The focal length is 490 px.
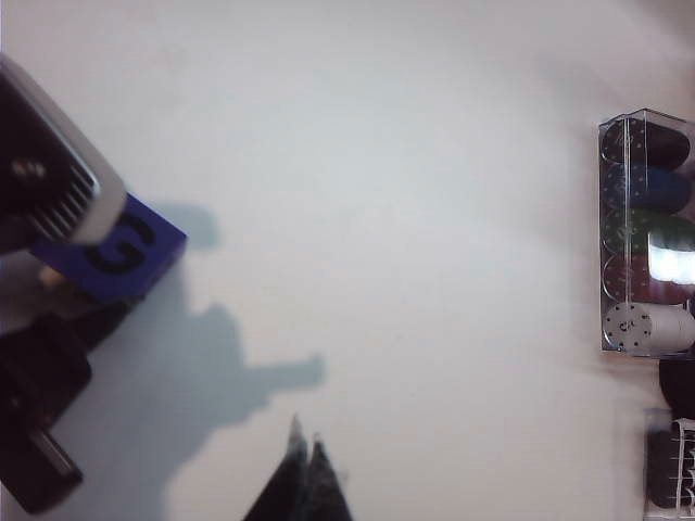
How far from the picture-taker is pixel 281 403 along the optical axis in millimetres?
317

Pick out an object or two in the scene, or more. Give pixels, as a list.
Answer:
- clear case [646,233]

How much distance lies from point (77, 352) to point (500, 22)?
407mm

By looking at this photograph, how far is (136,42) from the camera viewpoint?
0.31m

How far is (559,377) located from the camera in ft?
1.34

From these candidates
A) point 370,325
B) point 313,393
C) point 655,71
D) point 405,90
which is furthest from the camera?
point 655,71

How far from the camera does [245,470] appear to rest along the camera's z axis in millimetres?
304

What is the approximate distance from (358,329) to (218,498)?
13.5 centimetres

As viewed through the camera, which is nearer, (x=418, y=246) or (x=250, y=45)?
(x=250, y=45)

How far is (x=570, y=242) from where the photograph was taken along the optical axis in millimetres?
430

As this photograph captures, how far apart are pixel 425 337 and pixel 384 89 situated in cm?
18.8

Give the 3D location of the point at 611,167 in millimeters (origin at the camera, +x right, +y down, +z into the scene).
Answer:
(229, -81, 442)

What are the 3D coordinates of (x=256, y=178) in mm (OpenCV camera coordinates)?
(-64, -53, 326)

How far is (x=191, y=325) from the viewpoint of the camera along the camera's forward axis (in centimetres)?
30.1

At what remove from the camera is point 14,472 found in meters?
0.16

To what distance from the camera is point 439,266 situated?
0.38 meters

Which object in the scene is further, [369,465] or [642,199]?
[642,199]

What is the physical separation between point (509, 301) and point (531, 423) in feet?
0.32
